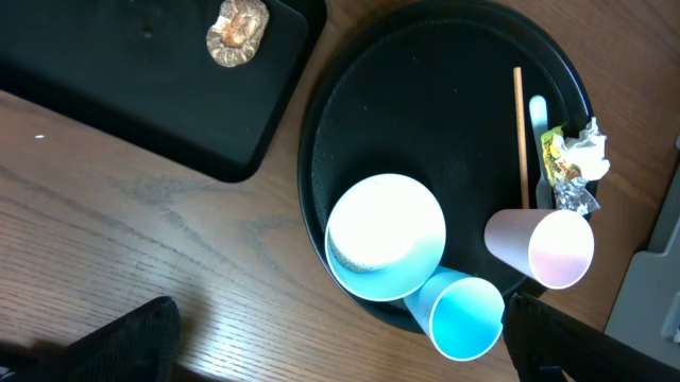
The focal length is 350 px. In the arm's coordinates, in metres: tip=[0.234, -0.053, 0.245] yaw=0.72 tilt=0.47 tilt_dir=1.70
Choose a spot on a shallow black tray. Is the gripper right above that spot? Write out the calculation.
Shallow black tray: pixel (138, 85)
Going straight down, the gripper lands at: (270, 208)
Gap right in the image ≈ -0.114 m
Gap up in the image ≈ 0.112 m
Image right, in the arm's axes = (cos(yaw), sin(yaw)) = (cos(0.72), sin(0.72)) = (0.752, 0.659)
Image up, in the arm's axes = (-sin(yaw), cos(yaw)) = (-0.659, 0.752)
Move = gap right × image right + gap up × image up = -0.114 × (0.752, 0.659) + 0.112 × (-0.659, 0.752) = (-0.160, 0.009) m
Target = tip + move = (0.234, -0.053) + (-0.160, 0.009) = (0.074, -0.044) m
Length of the move = √((-0.160)² + 0.009²) = 0.160 m
Lined up (within 0.02 m)? 0.160 ≥ 0.02, so no
